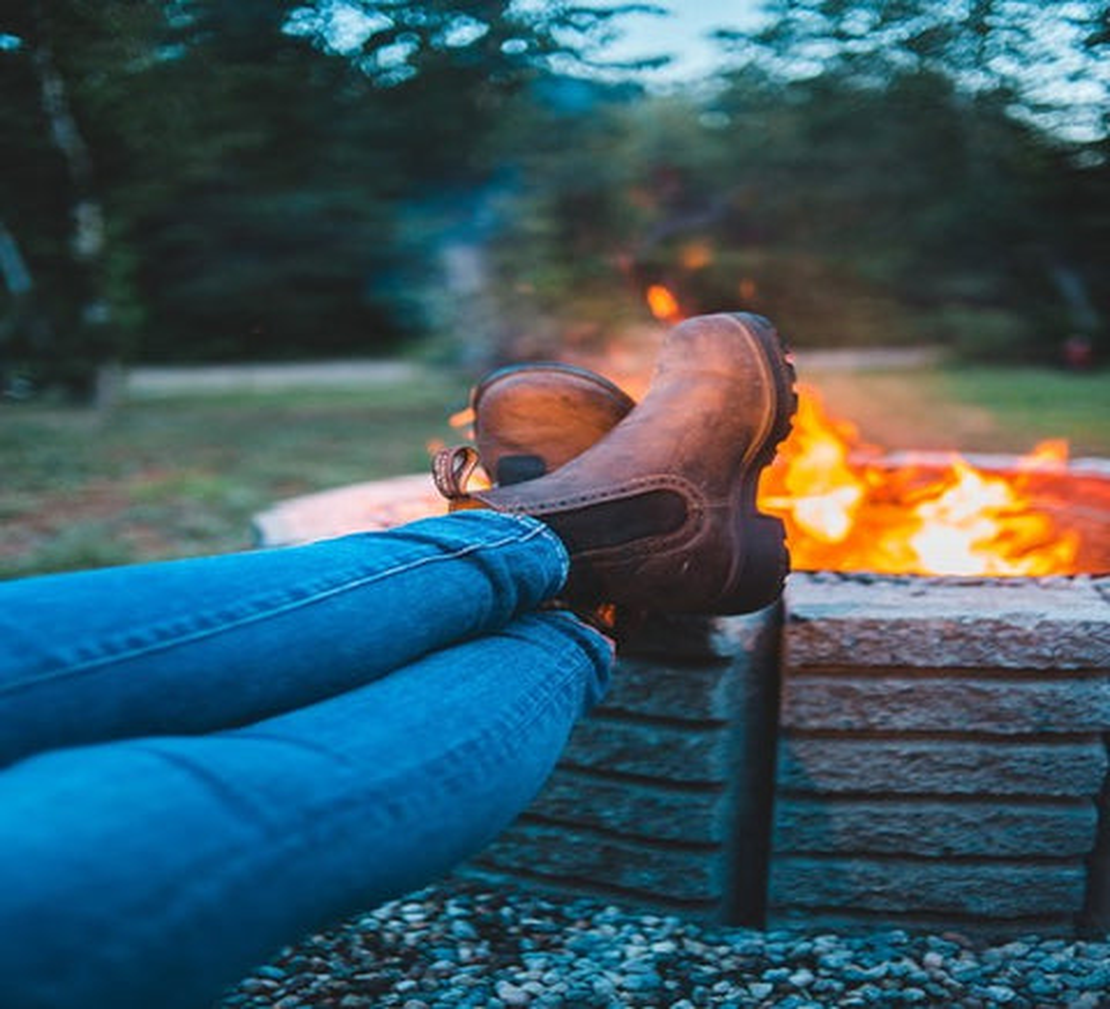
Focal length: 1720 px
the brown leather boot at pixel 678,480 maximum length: 0.27 m
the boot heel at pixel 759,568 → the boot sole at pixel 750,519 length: 0.05 m
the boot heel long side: 0.08 m
